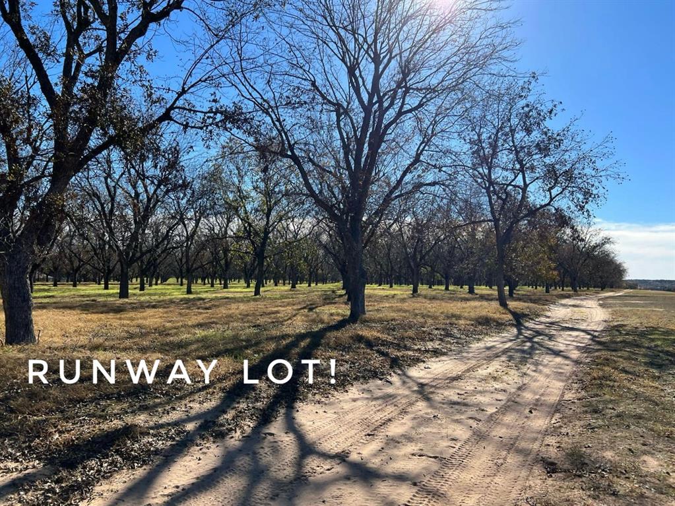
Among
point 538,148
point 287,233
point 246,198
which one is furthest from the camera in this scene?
point 287,233

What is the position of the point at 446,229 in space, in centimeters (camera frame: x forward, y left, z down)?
(2073, -502, -106)

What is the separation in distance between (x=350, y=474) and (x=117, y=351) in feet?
23.3

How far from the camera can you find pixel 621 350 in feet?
38.9

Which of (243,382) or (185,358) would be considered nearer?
(243,382)

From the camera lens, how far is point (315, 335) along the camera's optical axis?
1205cm

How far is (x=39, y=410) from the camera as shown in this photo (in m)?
5.63

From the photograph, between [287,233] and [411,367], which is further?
[287,233]

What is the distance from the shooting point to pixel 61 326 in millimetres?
14172

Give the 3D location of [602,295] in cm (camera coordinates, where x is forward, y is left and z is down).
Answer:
(6050, -3557, 577)

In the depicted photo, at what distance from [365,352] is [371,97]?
982cm

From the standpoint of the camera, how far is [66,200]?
9180 millimetres

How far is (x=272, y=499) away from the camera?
3748mm

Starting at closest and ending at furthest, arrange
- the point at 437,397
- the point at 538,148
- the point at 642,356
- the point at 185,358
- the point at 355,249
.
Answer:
the point at 437,397, the point at 185,358, the point at 642,356, the point at 355,249, the point at 538,148

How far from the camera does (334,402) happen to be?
664cm

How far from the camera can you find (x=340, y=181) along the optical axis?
15.6 m

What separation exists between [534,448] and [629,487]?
3.50ft

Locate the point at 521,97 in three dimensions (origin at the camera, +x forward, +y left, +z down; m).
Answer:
(23.86, -9.76, -8.22)

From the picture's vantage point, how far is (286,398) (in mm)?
6695

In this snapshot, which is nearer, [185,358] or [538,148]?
[185,358]

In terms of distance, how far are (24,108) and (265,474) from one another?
7891 mm

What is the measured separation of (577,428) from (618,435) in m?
0.46

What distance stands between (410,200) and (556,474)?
15.8 metres
